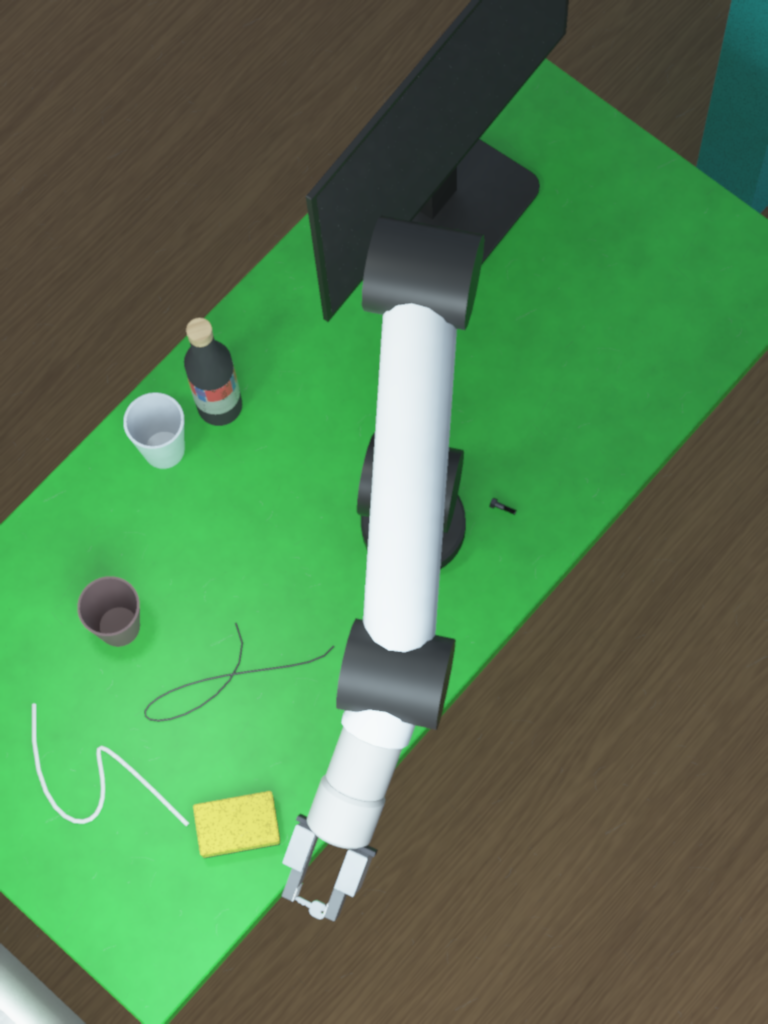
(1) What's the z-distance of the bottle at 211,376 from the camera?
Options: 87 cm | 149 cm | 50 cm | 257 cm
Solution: 257 cm
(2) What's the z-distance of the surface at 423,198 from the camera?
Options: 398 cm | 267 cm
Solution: 267 cm
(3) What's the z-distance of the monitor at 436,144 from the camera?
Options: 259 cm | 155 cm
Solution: 259 cm
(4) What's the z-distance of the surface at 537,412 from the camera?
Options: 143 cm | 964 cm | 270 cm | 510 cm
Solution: 270 cm
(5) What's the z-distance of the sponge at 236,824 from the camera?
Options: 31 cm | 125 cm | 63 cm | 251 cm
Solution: 251 cm
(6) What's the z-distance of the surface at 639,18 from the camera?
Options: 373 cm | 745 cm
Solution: 373 cm
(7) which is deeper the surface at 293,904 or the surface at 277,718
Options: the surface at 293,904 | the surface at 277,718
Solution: the surface at 293,904
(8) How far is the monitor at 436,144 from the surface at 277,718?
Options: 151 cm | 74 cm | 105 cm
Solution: 74 cm
